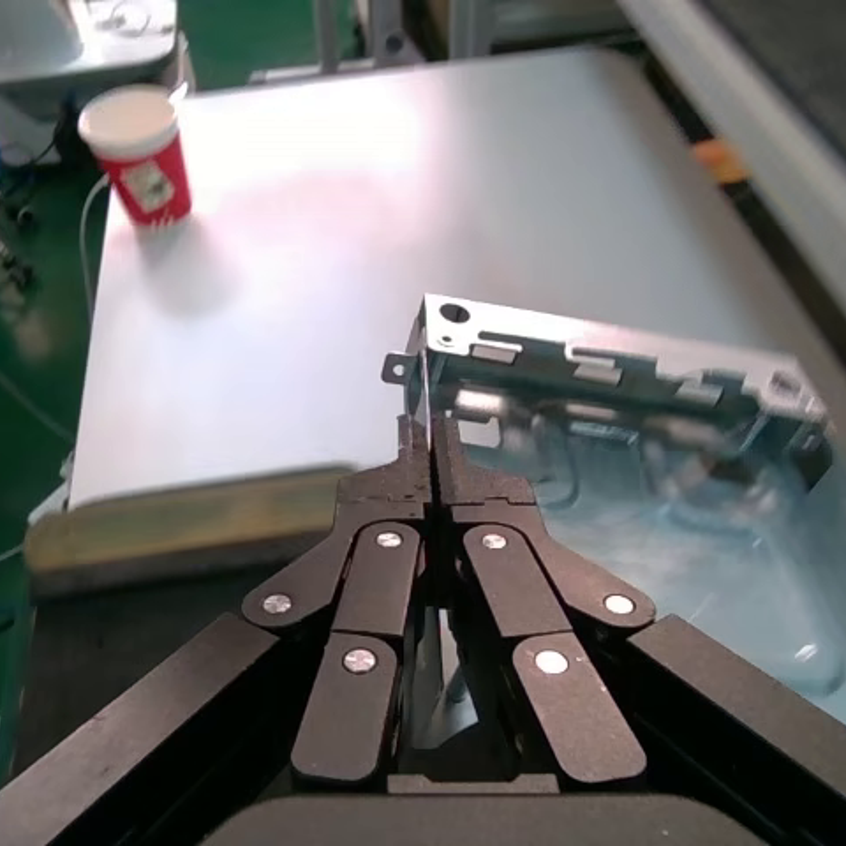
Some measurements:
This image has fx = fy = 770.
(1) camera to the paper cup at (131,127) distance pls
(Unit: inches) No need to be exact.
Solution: 26 in
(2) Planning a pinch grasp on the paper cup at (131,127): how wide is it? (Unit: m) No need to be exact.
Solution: 0.07 m
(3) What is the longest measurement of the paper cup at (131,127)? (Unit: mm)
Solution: 118 mm
